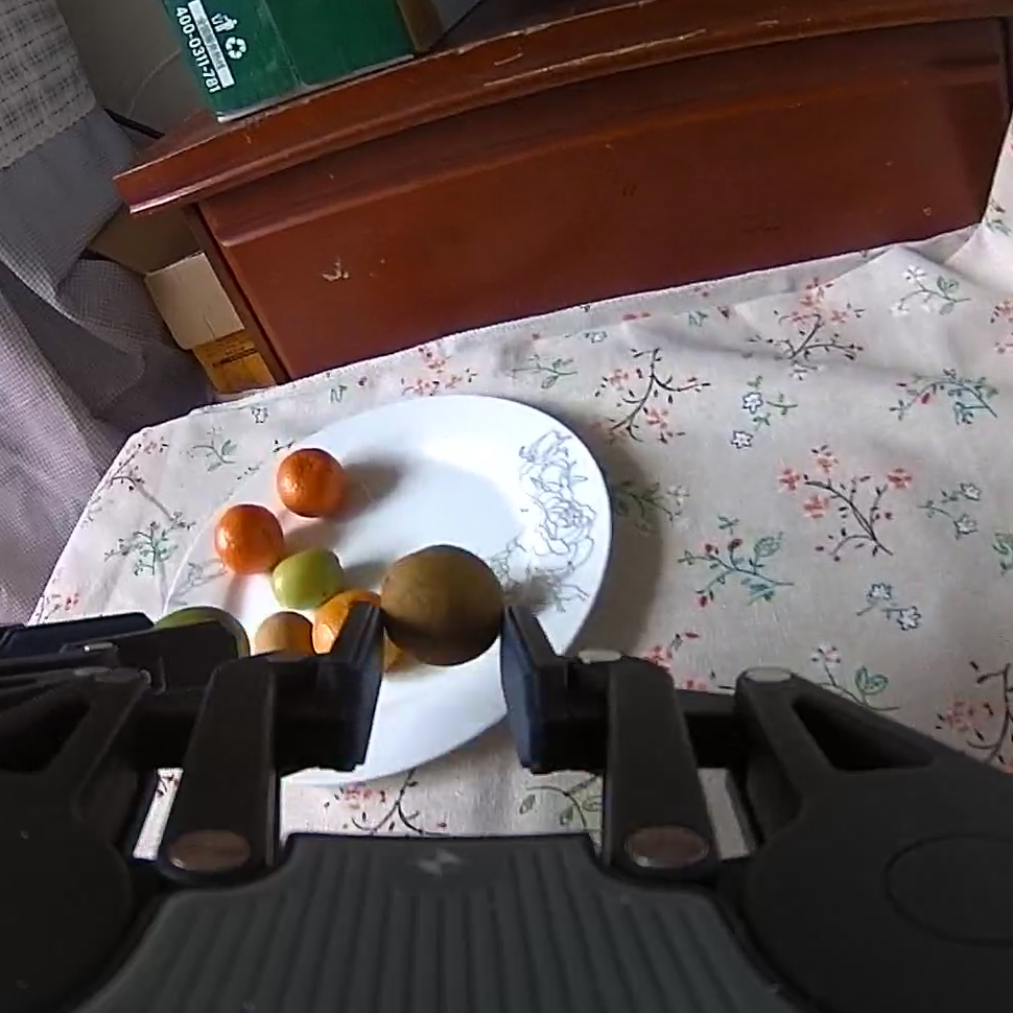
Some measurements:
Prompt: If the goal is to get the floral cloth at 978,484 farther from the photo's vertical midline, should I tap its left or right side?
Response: left

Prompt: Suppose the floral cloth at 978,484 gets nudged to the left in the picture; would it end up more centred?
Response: yes

